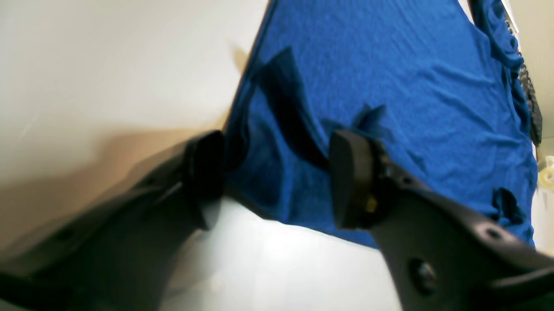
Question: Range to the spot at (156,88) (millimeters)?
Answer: I'd estimate 112 millimeters.

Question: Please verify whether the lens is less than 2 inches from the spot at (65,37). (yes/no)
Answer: No

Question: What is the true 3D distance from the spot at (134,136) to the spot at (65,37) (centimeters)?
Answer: 4.8 centimeters

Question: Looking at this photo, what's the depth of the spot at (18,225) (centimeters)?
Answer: Roughly 8.0 centimeters.

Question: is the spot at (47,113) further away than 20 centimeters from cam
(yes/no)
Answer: No

